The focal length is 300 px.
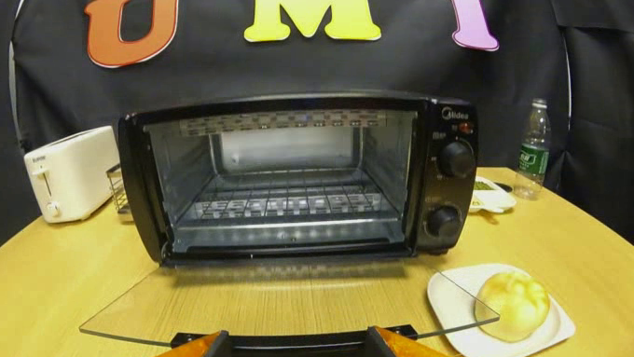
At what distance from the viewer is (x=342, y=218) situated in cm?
31.5

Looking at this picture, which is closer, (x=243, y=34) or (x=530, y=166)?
(x=530, y=166)

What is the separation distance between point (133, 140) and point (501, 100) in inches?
35.56

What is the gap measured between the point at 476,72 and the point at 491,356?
80.6cm

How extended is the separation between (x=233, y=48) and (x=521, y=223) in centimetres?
72.4

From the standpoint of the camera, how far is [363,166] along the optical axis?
0.478 m

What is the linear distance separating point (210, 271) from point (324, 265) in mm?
128

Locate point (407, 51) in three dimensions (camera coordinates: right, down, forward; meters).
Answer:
(0.237, -0.381, 0.689)

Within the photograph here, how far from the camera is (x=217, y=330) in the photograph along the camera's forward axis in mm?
215

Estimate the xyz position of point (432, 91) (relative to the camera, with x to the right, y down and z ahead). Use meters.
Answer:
(0.304, -0.268, 0.722)

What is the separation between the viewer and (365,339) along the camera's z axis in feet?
0.422

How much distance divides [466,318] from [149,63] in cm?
83.1

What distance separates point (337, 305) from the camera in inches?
9.79

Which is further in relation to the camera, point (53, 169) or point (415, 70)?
point (415, 70)

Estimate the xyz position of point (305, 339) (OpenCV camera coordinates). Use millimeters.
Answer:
(-5, 94, 133)

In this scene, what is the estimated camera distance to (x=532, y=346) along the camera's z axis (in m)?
0.166

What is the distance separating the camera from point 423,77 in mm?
713

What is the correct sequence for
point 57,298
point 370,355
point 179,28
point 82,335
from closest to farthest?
point 370,355 → point 82,335 → point 57,298 → point 179,28

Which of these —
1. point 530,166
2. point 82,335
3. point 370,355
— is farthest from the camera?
point 530,166

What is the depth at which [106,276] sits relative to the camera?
274 mm

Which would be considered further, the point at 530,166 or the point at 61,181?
the point at 530,166

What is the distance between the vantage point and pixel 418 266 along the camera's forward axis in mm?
303

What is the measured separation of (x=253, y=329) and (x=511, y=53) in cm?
100.1
